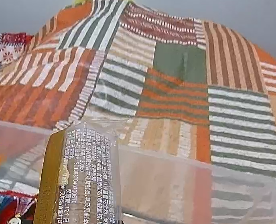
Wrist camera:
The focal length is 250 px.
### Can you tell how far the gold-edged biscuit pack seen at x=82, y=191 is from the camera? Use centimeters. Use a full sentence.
The distance from the camera to the gold-edged biscuit pack seen at x=82, y=191 is 9.5 cm.

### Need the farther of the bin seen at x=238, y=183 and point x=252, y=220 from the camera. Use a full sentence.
Of the bin seen at x=238, y=183 and point x=252, y=220, the more distant from the viewpoint is the bin seen at x=238, y=183.

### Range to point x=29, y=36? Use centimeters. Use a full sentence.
From the viewpoint of this photo, point x=29, y=36 is 81.8 cm away.

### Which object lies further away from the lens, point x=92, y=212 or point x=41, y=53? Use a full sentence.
Between point x=41, y=53 and point x=92, y=212, the one that lies farther from the camera is point x=41, y=53.

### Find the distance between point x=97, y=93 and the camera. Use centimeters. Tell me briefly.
Point x=97, y=93 appears at a camera distance of 40.1 cm.

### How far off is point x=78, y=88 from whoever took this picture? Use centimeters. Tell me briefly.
The camera sees point x=78, y=88 at a depth of 39.7 cm.

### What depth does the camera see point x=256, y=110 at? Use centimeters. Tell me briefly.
From the lens, point x=256, y=110 is about 40.1 cm away.

